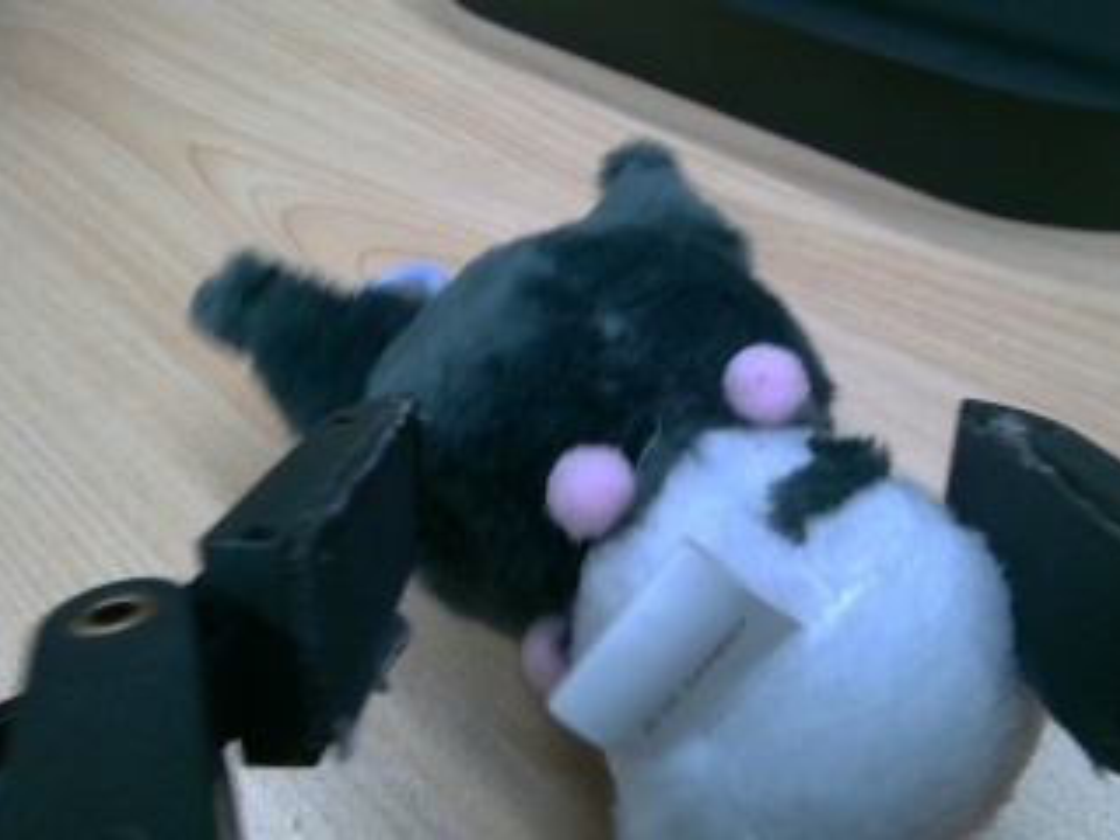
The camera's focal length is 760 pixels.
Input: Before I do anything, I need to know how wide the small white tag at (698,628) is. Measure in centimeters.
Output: 1.1 centimeters
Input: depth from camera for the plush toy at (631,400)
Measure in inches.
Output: 3.2 inches
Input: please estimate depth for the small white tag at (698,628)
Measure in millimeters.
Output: 67 millimeters
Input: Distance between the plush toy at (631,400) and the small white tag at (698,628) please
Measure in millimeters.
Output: 26 millimeters
